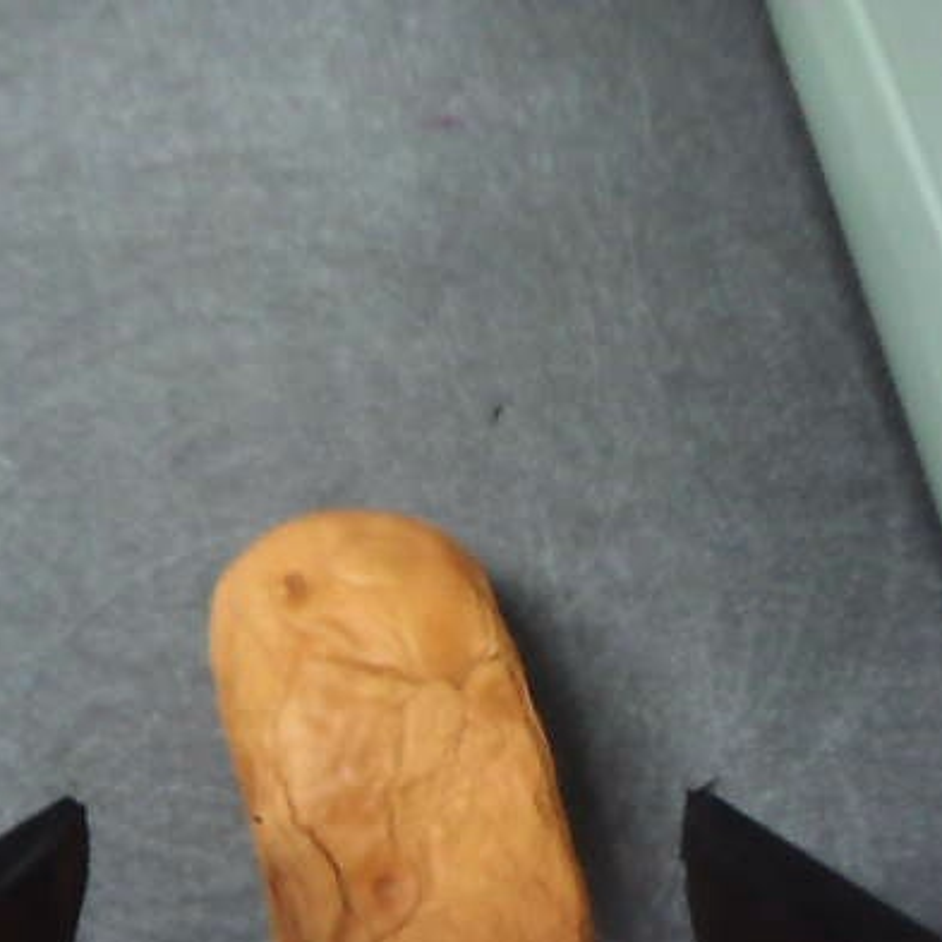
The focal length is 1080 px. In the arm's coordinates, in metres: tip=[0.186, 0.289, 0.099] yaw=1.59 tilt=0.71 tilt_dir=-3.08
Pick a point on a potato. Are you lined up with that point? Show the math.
Potato: at (430, 924)
Spot straight below the gripper: (395, 853)
Offset right in the image ~ 0.005 m
Offset up in the image ~ -0.009 m
Image right, in the arm's axes = (cos(yaw), sin(yaw)) = (cos(1.59), sin(1.59)) = (-0.019, 1.000)
Image up, in the arm's axes = (-sin(yaw), cos(yaw)) = (-1.000, -0.019)
Move = offset right * image right + offset up * image up = 0.005 * (-0.019, 1.000) + (-0.009) * (-1.000, -0.019) = (0.009, 0.005) m
New position = tip + move = (0.186, 0.289) + (0.009, 0.005) = (0.195, 0.294) m
Distance to move = sqrt(0.009**2 + 0.005**2) = 0.010 m
Lined up (within 0.02 m)? 0.010 < 0.02, so yes
